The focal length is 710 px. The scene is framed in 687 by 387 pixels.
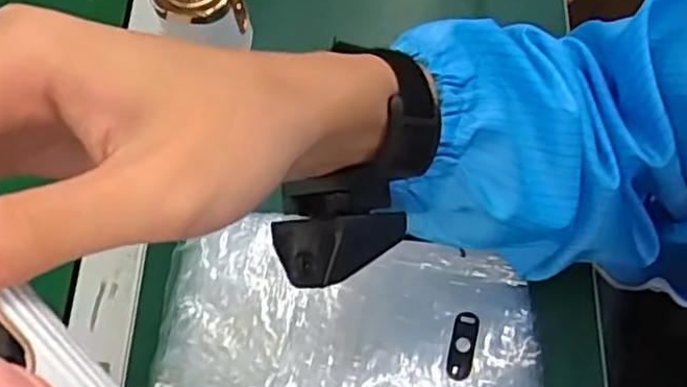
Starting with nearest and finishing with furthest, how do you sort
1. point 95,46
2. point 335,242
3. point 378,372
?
1. point 95,46
2. point 335,242
3. point 378,372

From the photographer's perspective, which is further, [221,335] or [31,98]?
[221,335]

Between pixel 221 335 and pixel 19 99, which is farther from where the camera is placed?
pixel 221 335

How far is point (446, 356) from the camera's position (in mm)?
413

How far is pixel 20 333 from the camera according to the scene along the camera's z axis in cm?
18.0

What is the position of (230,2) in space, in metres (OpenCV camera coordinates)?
(-0.075, -0.128, 0.480)

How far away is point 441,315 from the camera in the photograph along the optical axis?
426 mm

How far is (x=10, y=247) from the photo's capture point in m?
0.17

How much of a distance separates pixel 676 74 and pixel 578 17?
3.012 ft

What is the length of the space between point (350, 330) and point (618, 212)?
0.551 feet

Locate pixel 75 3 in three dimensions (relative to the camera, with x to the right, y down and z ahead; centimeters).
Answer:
(-24.4, -17.3, 66.1)

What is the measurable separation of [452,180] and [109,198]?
0.561 feet

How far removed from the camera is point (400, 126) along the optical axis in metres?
0.28

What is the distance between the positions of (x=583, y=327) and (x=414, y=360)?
0.13 m

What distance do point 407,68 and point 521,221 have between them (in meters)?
0.09

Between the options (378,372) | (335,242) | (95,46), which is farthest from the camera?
(378,372)

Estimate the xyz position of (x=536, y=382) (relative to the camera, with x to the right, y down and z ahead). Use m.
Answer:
(0.113, 0.111, 0.411)

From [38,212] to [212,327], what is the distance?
26.6 centimetres

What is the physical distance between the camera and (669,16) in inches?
13.77

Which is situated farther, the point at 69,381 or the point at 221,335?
the point at 221,335

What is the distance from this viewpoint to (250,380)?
1.354ft

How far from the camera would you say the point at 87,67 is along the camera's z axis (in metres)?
0.20

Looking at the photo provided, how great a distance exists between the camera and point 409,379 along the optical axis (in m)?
0.41
